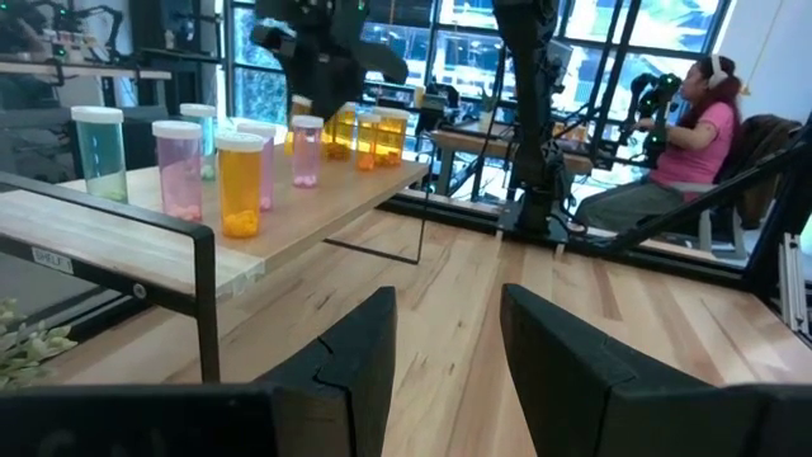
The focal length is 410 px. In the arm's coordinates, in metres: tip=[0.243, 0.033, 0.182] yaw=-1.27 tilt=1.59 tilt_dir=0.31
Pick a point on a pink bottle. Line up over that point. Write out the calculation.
Pink bottle: at (179, 133)
Where the gripper would land: below the picture
Error right in the picture ≈ -0.153 m
Error up in the picture ≈ 0.153 m
Picture right, in the arm's axes = (cos(yaw), sin(yaw)) = (cos(-1.27), sin(-1.27)) = (0.296, -0.955)
Picture up, in the arm's axes = (-sin(yaw), cos(yaw)) = (0.955, 0.296)
Move = error right × picture right + error up × picture up = -0.153 × (0.296, -0.955) + 0.153 × (0.955, 0.296) = (0.101, 0.191) m
New position = tip + move = (0.243, 0.033) + (0.101, 0.191) = (0.344, 0.224) m
Length of the move = √(0.101² + 0.191²) = 0.216 m
Lined up already (within 0.02 m)? 0.216 ≥ 0.02, so no
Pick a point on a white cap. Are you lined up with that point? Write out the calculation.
White cap: at (94, 114)
Where the gripper would land: below the picture
Error right in the picture ≈ -0.214 m
Error up in the picture ≈ 0.167 m
Picture right, in the arm's axes = (cos(yaw), sin(yaw)) = (cos(-1.27), sin(-1.27)) = (0.296, -0.955)
Picture up, in the arm's axes = (-sin(yaw), cos(yaw)) = (0.955, 0.296)
Move = error right × picture right + error up × picture up = -0.214 × (0.296, -0.955) + 0.167 × (0.955, 0.296) = (0.096, 0.254) m
New position = tip + move = (0.243, 0.033) + (0.096, 0.254) = (0.339, 0.287) m
Length of the move = √(0.096² + 0.254²) = 0.272 m
Lined up (within 0.02 m)? 0.272 ≥ 0.02, so no
